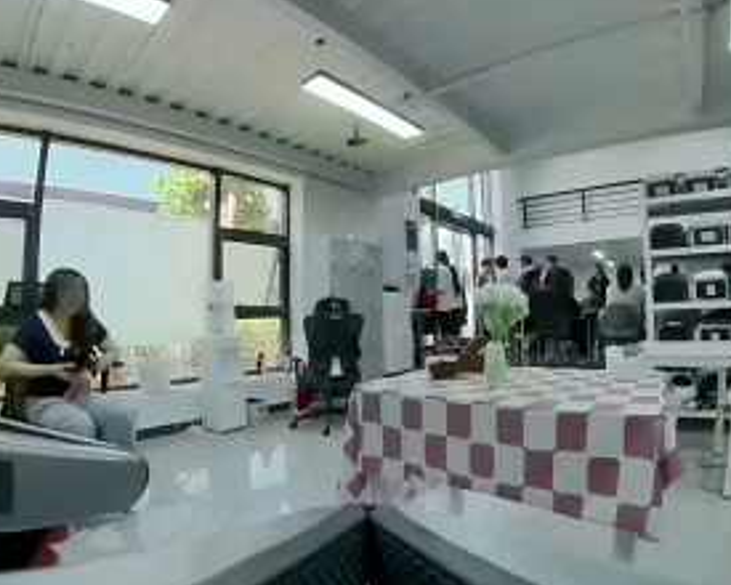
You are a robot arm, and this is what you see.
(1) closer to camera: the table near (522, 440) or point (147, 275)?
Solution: the table near (522, 440)
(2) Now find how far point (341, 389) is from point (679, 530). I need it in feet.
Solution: 8.2 feet
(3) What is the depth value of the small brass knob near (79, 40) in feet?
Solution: no small brass knob in view
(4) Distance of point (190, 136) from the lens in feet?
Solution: 11.1 feet
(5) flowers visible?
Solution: yes
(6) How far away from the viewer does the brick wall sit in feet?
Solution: no brick wall in this image
